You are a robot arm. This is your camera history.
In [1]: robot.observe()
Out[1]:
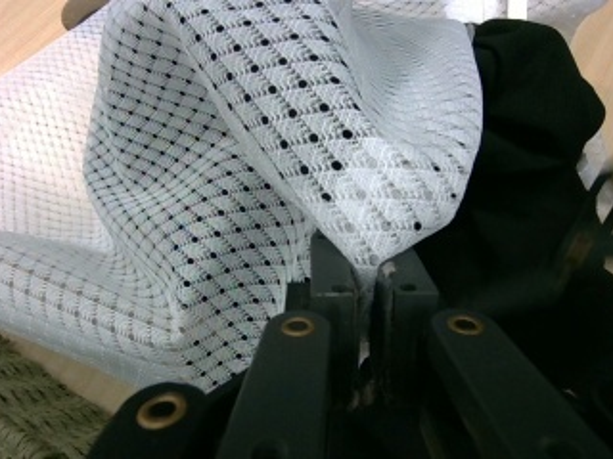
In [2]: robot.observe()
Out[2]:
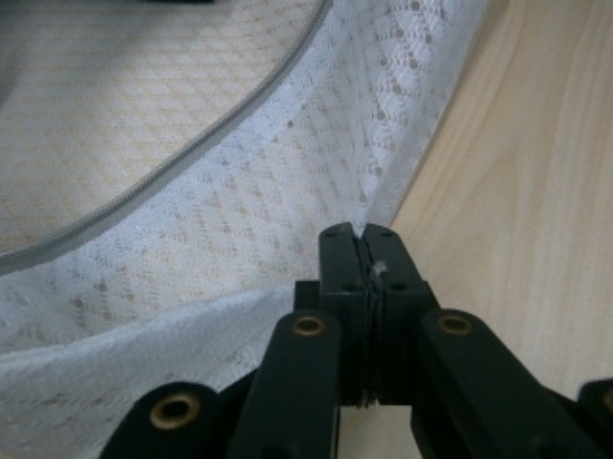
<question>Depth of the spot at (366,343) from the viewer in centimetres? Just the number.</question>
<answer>7.5</answer>
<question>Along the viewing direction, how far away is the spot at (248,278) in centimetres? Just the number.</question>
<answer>9.8</answer>
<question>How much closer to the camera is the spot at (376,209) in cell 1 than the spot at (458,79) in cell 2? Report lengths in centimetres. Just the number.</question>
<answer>4.0</answer>
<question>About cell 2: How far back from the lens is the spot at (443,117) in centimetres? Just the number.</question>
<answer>13.1</answer>
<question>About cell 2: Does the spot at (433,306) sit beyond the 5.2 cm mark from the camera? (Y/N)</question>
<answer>Y</answer>
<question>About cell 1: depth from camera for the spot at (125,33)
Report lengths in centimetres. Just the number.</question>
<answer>13.9</answer>
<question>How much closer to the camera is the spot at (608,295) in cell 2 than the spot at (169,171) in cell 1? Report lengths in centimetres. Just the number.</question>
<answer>5.7</answer>
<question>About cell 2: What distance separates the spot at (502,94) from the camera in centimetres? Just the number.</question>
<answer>13.4</answer>
